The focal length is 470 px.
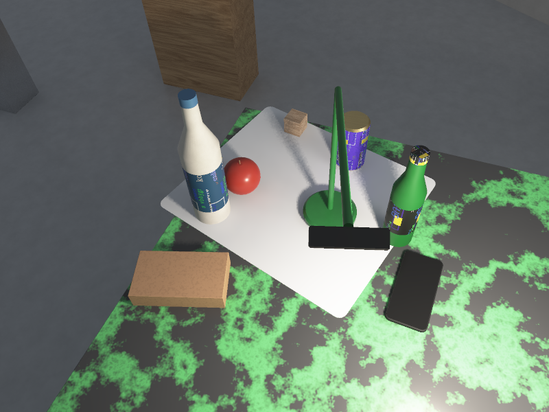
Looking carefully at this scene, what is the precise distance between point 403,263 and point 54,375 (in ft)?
4.235

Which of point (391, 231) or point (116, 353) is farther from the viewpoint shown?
point (391, 231)

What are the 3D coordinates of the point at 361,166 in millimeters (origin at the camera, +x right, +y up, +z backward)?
(194, 88, -1044)

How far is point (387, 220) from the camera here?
2.895 ft

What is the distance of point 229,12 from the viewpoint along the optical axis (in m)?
2.060

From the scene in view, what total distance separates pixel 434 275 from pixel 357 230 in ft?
1.353

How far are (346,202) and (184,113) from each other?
13.70 inches

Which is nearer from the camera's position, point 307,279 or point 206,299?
point 206,299

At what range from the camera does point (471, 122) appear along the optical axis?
228.3cm

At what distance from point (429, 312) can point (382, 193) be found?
0.922 feet

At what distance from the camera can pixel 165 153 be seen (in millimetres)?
2225

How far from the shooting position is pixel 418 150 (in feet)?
2.477

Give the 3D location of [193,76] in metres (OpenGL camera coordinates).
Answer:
(-0.424, 0.674, -2.436)

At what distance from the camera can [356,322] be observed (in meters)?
0.821

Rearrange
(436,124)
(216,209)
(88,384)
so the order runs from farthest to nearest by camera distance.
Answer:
(436,124)
(216,209)
(88,384)

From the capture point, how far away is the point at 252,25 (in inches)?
91.91

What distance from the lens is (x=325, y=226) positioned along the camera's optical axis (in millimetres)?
524

